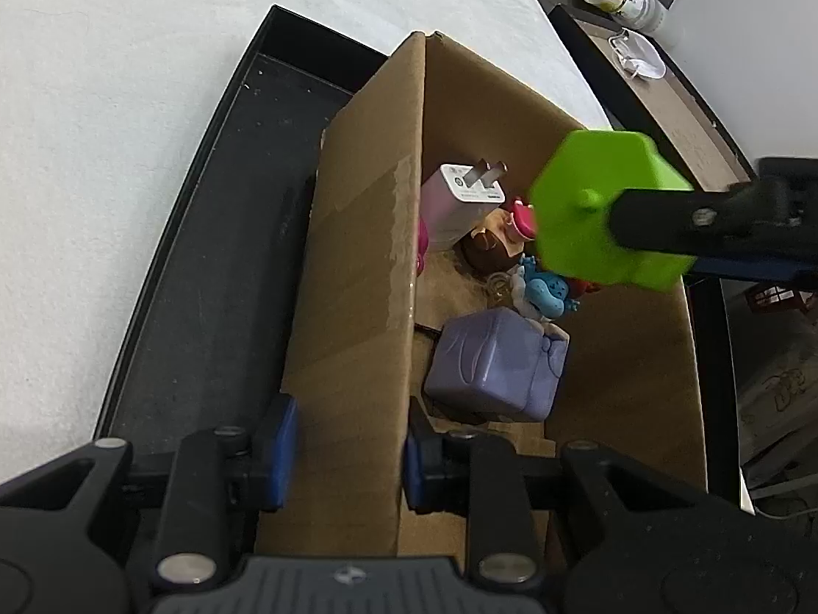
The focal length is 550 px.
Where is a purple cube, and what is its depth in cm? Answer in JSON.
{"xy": [490, 368], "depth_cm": 20.0}
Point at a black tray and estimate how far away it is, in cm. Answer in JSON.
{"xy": [206, 258], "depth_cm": 21.5}
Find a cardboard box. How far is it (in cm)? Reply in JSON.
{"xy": [353, 302], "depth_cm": 15.4}
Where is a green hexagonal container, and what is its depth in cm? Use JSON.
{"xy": [596, 222], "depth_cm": 15.5}
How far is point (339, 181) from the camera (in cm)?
19.4
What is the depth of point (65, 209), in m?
0.194
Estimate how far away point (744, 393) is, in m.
0.597
